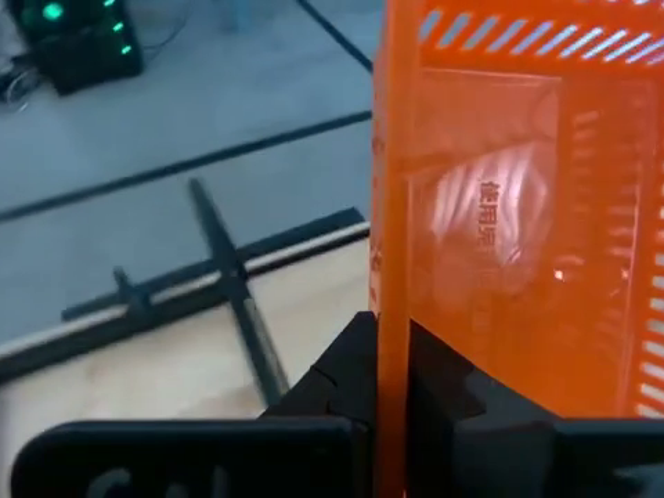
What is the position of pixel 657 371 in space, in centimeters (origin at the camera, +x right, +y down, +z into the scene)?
(9.7, 3.7, 13.1)

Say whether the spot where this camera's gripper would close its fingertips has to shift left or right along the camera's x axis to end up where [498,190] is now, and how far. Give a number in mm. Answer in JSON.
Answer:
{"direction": "right", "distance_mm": 37}

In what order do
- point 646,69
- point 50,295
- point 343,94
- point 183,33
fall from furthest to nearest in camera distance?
1. point 183,33
2. point 343,94
3. point 50,295
4. point 646,69

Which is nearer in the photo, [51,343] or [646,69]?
[646,69]

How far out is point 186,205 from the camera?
6.009 feet

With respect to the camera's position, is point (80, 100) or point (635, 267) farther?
point (80, 100)

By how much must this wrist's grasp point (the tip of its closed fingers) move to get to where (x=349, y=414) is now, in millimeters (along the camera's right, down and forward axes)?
(-9, 2, -50)

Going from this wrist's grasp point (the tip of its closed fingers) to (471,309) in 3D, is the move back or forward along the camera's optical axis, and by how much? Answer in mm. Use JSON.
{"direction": "forward", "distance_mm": 19}

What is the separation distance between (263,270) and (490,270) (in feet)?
1.20

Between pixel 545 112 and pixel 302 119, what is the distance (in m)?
2.18

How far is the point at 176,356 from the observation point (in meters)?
0.44

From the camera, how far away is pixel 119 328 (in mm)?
447

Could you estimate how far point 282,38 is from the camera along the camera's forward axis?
2.79 meters

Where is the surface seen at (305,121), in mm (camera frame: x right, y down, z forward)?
(-133, -627, 2206)

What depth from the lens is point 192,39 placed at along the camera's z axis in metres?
2.80

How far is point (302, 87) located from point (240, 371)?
2.22 metres

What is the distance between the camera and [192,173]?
6.438 ft

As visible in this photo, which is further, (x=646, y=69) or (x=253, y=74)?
(x=253, y=74)

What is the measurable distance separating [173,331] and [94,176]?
1.80 m

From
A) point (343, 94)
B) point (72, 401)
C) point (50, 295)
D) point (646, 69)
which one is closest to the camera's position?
point (646, 69)

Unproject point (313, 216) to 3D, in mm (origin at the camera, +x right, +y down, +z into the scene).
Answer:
(-74, -127, 1768)

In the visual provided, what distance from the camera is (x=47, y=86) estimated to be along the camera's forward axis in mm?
2467

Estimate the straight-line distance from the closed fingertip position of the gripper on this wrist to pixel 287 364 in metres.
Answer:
0.29

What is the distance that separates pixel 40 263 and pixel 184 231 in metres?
0.53

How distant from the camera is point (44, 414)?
40.4 cm

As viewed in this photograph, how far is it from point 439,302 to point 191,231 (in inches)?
67.37

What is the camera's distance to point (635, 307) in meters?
0.14
